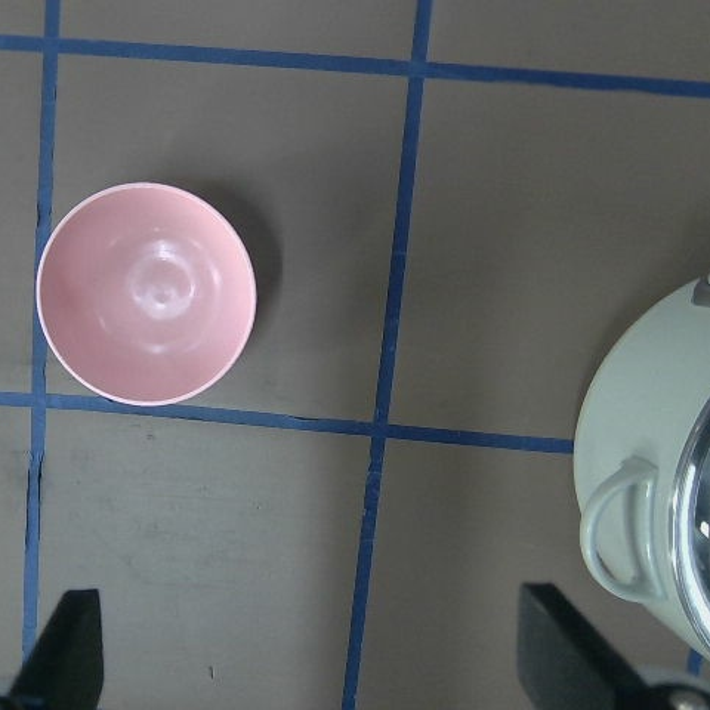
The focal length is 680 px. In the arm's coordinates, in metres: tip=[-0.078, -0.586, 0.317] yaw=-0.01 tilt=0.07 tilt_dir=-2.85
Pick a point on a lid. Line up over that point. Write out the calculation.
Lid: at (695, 502)
Going straight down, the gripper lands at: (298, 383)
Offset right in the picture ≈ 0.195 m
Offset up in the picture ≈ -0.038 m
Picture right, in the arm's axes = (cos(yaw), sin(yaw)) = (cos(-0.01), sin(-0.01)) = (1.000, -0.010)
Picture up, in the arm's axes = (-sin(yaw), cos(yaw)) = (0.010, 1.000)
Move = offset right × picture right + offset up × picture up = 0.195 × (1.000, -0.010) + (-0.038) × (0.010, 1.000) = (0.195, -0.040) m
Target = tip + move = (-0.078, -0.586) + (0.195, -0.040) = (0.117, -0.626) m
Distance to move = √(0.195² + (-0.040)²) = 0.199 m
Lined up already (within 0.02 m)? 0.199 ≥ 0.02, so no
